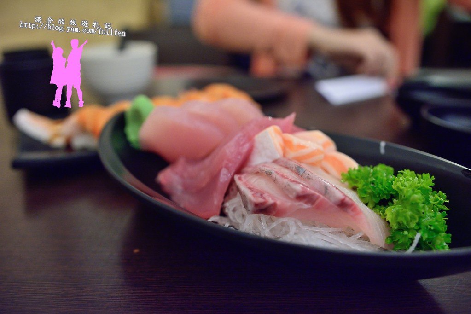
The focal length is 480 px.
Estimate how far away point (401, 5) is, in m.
0.952
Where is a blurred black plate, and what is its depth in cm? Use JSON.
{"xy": [247, 85], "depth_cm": 67.8}
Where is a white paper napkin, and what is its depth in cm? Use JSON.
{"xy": [351, 88], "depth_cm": 70.2}
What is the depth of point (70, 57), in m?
0.320
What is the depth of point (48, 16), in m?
0.324
